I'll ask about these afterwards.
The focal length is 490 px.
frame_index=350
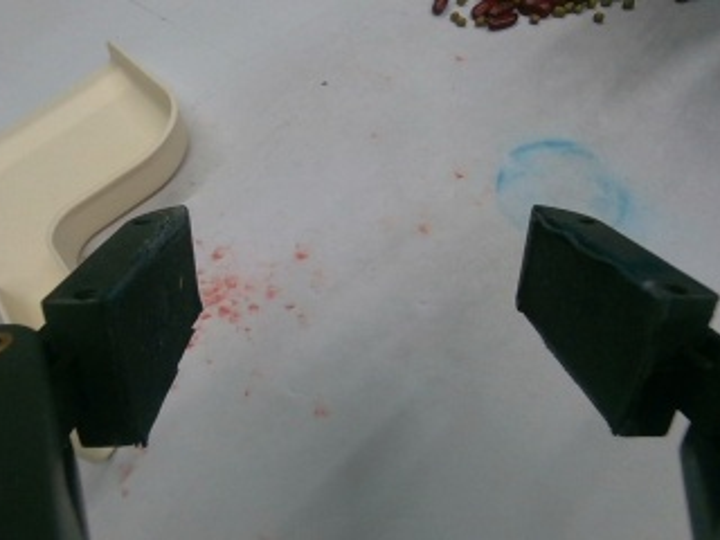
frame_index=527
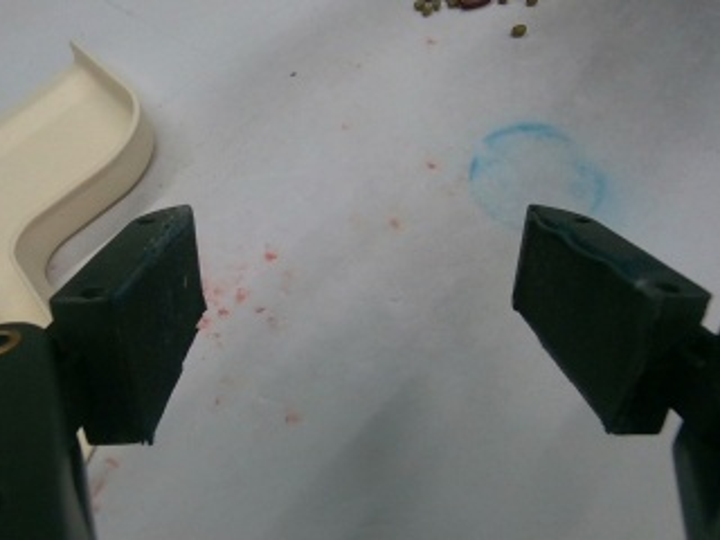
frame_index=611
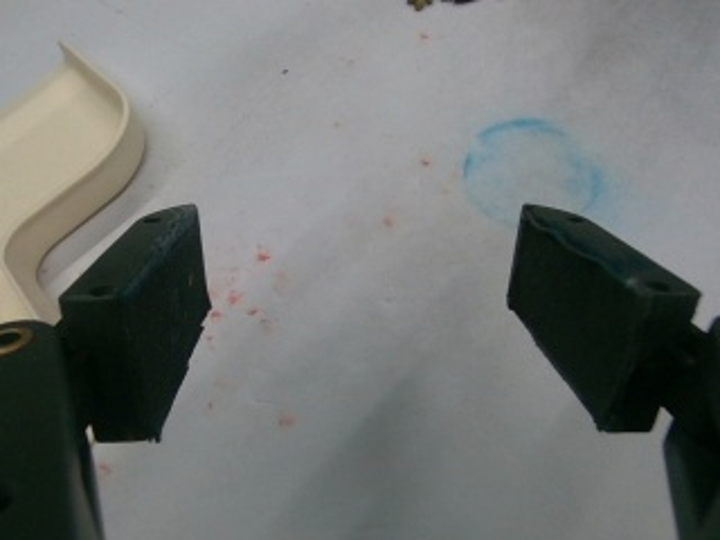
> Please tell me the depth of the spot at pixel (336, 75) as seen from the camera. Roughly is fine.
21cm.
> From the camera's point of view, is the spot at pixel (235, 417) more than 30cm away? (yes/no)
No.
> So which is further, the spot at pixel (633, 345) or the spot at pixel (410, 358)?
The spot at pixel (410, 358).
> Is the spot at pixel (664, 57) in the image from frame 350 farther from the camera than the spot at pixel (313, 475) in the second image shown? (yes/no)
Yes.
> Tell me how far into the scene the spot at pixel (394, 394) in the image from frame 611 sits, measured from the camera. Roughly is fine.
14cm.
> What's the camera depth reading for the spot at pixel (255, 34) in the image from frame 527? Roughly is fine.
24cm.
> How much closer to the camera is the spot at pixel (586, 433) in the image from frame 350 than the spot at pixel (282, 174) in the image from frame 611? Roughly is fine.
5cm.
